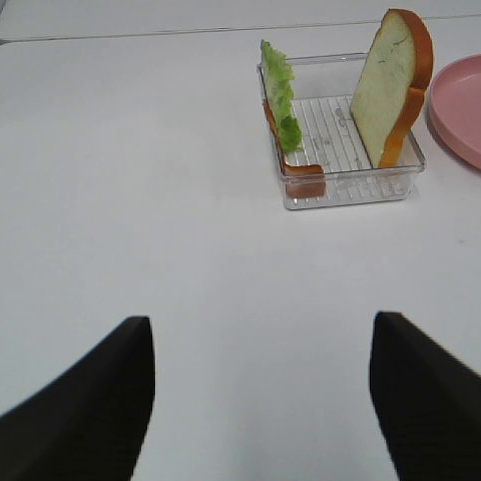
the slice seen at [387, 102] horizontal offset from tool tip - right by 13 cm
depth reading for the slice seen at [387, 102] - 47 cm
